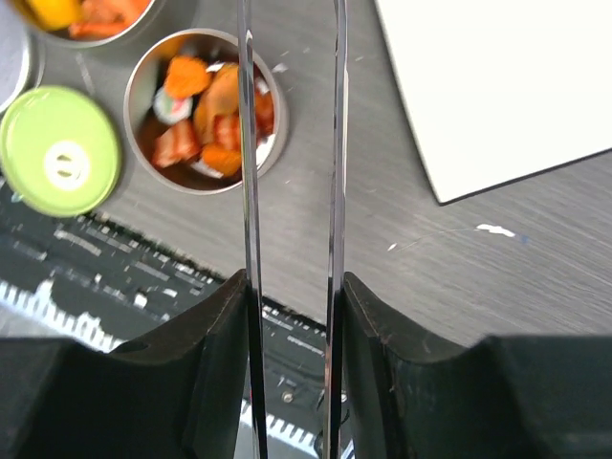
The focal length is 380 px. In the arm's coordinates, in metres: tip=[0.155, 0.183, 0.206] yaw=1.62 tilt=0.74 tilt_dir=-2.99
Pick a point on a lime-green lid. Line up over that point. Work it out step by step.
Lime-green lid: pixel (60, 157)
Spot straight below the gripper: (319, 222)
Error right in the picture ≈ -0.237 m
Error up in the picture ≈ 0.060 m
Picture right, in the arm's axes = (cos(yaw), sin(yaw)) = (cos(1.62), sin(1.62)) = (-0.049, 0.999)
Picture up, in the arm's axes = (-sin(yaw), cos(yaw)) = (-0.999, -0.049)
Move = error right · picture right + error up · picture up = -0.237 · (-0.049, 0.999) + 0.060 · (-0.999, -0.049) = (-0.048, -0.240) m
Goal = tip + move = (0.155, 0.183) + (-0.048, -0.240) = (0.107, -0.057) m
Length of the move = √((-0.048)² + (-0.240)²) = 0.245 m
Already lined up (within 0.02 m)? 0.245 ≥ 0.02, so no
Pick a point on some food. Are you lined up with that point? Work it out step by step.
Food: pixel (187, 78)
Spot straight below the gripper: (319, 222)
Error right in the picture ≈ -0.097 m
Error up in the picture ≈ 0.114 m
Picture right, in the arm's axes = (cos(yaw), sin(yaw)) = (cos(1.62), sin(1.62)) = (-0.049, 0.999)
Picture up, in the arm's axes = (-sin(yaw), cos(yaw)) = (-0.999, -0.049)
Move = error right · picture right + error up · picture up = -0.097 · (-0.049, 0.999) + 0.114 · (-0.999, -0.049) = (-0.109, -0.102) m
Goal = tip + move = (0.155, 0.183) + (-0.109, -0.102) = (0.046, 0.081) m
Length of the move = √((-0.109)² + (-0.102)²) = 0.149 m
Lined up (within 0.02 m)? 0.149 ≥ 0.02, so no
